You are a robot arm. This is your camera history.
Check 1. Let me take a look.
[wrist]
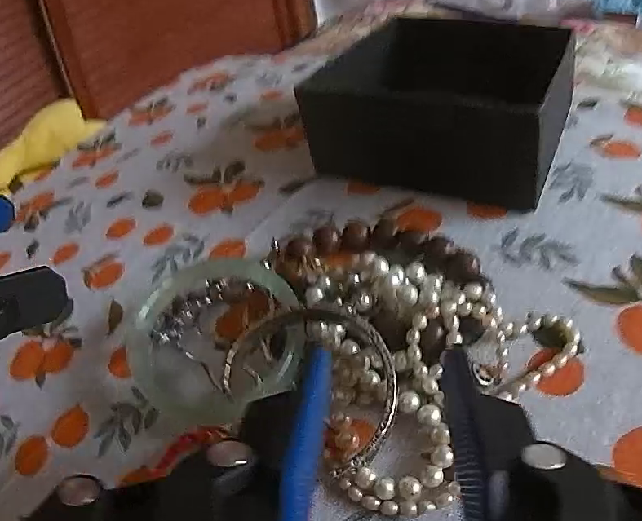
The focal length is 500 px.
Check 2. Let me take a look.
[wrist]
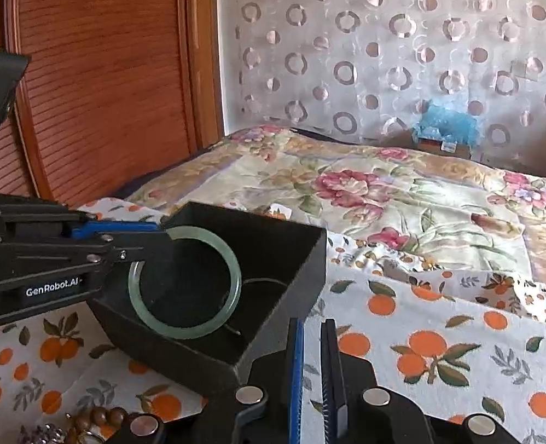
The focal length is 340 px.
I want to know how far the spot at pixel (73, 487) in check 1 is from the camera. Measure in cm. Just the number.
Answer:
7.0
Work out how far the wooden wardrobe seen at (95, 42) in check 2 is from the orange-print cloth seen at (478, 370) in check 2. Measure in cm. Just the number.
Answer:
115.3
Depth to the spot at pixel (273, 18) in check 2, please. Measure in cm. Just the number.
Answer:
184.2
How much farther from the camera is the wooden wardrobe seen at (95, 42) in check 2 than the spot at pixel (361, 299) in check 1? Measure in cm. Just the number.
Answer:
64.3
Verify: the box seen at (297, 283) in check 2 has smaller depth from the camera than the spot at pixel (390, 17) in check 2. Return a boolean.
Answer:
True
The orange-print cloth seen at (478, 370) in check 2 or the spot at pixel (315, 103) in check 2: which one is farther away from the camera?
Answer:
spot at pixel (315, 103) in check 2
